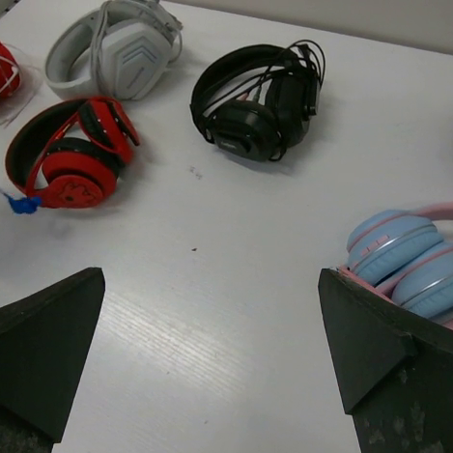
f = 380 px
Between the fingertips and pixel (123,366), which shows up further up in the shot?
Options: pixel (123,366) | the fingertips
the fingertips
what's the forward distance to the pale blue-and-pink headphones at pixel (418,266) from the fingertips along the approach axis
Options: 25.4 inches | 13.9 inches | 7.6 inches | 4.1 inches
4.1 inches
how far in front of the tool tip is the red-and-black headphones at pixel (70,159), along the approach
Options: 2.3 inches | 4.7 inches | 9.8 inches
9.8 inches
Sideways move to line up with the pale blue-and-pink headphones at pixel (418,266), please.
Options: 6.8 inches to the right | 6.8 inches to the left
6.8 inches to the right
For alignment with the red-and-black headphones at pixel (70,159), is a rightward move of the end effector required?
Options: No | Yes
No
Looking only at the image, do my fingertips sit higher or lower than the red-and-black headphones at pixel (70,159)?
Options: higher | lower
lower
